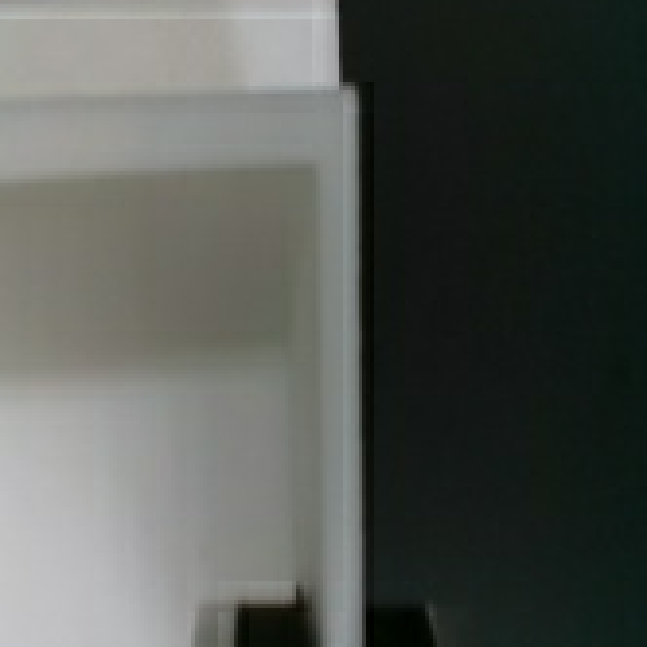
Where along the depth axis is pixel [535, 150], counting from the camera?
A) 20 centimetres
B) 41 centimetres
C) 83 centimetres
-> A
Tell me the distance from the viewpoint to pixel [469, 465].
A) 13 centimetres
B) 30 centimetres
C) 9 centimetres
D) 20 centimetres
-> D
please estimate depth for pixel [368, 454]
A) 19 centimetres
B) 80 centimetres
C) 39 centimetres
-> A
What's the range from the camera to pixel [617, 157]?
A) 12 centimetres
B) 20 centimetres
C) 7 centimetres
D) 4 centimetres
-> B
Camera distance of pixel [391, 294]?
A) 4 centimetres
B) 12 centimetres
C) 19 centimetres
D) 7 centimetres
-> C
